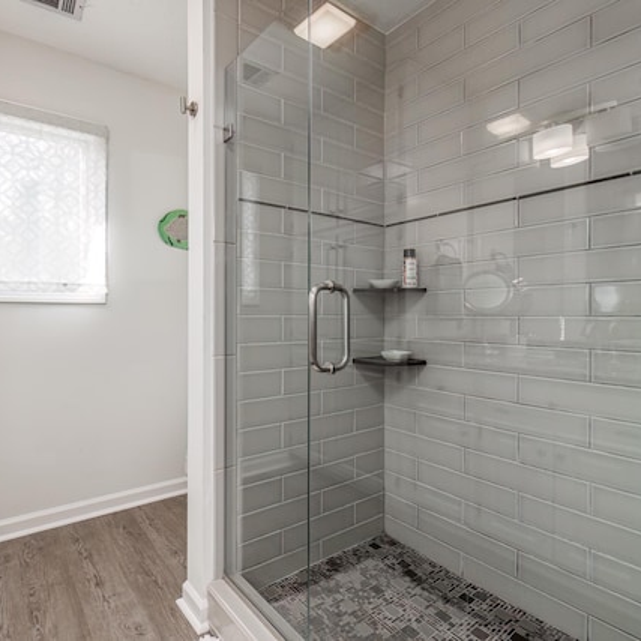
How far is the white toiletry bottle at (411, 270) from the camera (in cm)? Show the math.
Endpoints: (410, 248), (410, 288)
Actual span ≈ 18.6 cm
Span in the image = 288 - 248 = 40 px
Focal length ≈ 410 px
Distance from the camera = focal length * actual span / span in the image = 410 * 18.6 / 40 = 190.7 cm
